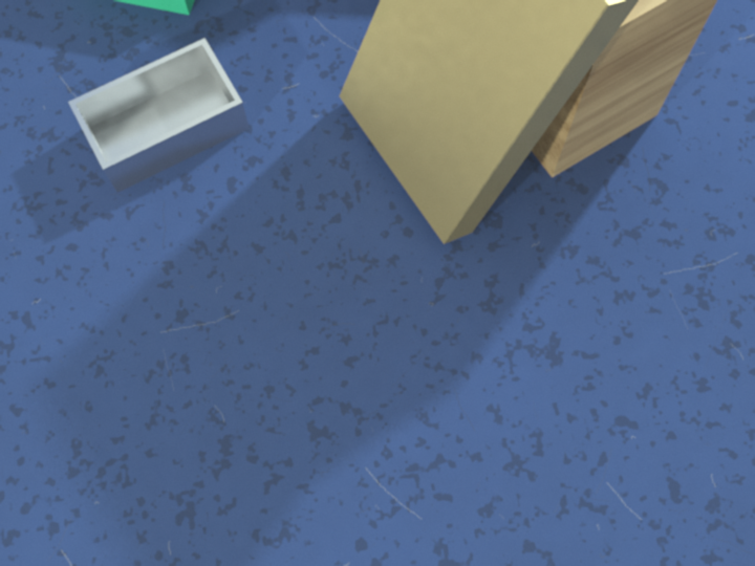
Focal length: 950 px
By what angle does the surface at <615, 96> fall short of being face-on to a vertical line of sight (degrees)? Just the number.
90
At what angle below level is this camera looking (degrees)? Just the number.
70
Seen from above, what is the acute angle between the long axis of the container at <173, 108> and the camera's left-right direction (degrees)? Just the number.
29
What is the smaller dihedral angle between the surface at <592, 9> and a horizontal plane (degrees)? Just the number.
67
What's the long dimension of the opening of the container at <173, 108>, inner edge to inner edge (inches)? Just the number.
2.5
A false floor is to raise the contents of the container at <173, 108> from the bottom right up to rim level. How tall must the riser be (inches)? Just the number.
0.8
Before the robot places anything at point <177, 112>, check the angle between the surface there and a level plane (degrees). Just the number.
0
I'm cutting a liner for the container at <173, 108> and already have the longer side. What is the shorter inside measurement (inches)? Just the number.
1.3
